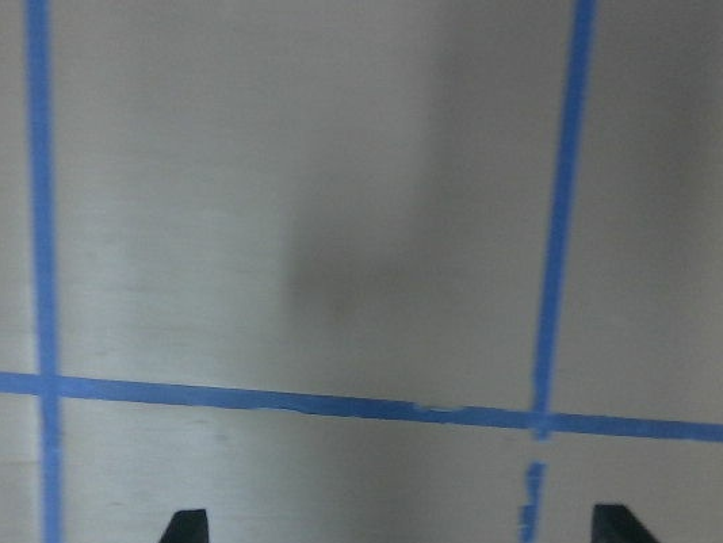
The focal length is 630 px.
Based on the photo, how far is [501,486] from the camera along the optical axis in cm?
32.2

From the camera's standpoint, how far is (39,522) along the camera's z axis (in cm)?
30.0

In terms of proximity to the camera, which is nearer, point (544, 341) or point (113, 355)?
point (113, 355)

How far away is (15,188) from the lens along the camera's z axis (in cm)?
27.8

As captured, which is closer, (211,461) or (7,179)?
(7,179)

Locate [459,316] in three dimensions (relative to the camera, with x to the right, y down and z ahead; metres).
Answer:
(0.048, 0.022, 0.307)

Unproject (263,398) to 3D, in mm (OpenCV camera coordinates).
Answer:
(-48, 62, 302)

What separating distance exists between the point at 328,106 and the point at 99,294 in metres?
0.136

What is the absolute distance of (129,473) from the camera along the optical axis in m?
0.301

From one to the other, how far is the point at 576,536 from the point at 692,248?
6.32 inches

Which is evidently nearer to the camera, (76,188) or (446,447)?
(76,188)

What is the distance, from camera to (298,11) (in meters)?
0.280

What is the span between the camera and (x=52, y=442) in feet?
0.969

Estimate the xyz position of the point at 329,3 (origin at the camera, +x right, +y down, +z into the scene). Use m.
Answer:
(-0.014, -0.118, 0.281)

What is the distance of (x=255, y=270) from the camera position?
0.294 metres

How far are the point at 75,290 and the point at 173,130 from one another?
86 mm

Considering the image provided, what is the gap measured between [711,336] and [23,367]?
0.337m

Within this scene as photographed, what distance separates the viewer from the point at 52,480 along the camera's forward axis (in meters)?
0.298

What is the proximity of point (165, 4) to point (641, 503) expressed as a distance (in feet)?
1.108

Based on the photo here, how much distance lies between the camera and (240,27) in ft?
0.913

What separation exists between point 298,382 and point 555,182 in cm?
15.6
